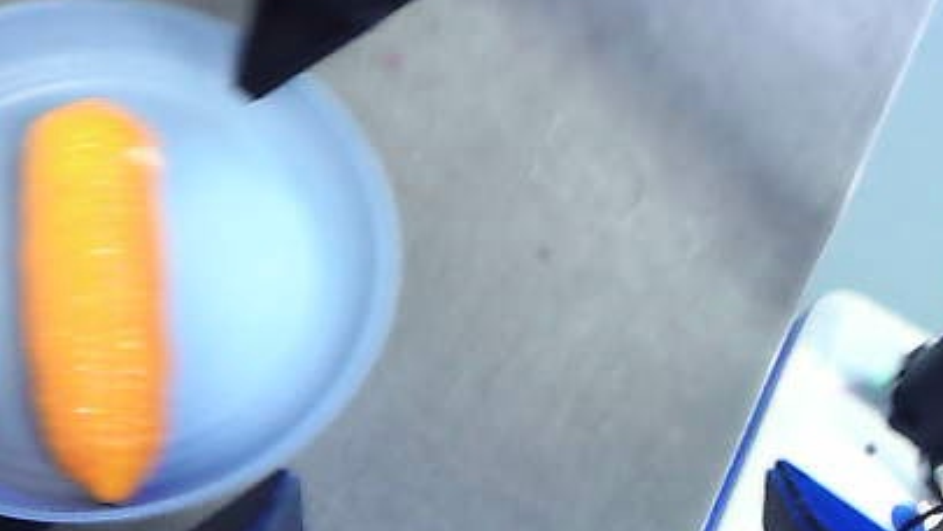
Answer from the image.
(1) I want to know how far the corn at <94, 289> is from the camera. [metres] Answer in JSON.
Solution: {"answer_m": 0.402}
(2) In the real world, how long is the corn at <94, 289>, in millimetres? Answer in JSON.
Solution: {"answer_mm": 166}
